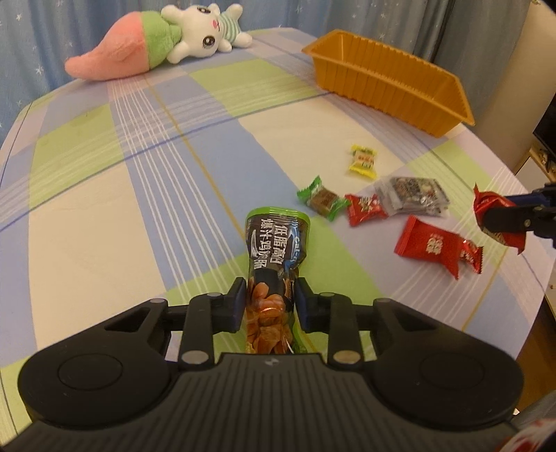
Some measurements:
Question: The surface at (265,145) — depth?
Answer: 0.285 m

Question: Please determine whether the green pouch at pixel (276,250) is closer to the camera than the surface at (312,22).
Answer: yes

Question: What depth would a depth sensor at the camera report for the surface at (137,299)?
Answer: 0.179 m

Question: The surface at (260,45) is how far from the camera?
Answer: 0.492 m

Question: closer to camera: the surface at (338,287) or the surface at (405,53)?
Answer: the surface at (338,287)

